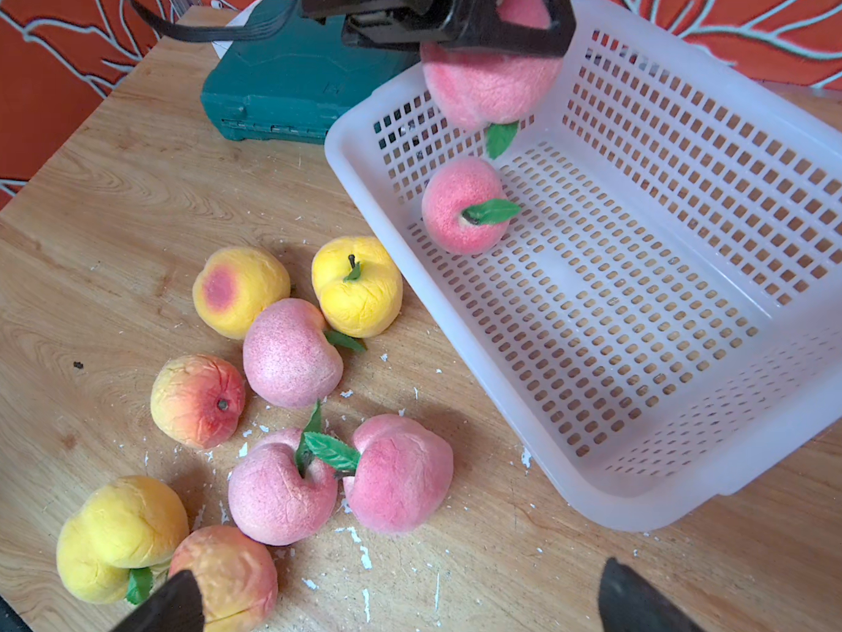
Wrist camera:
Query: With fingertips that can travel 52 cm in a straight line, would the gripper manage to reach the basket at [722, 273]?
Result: yes
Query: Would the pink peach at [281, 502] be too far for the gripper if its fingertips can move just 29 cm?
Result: no
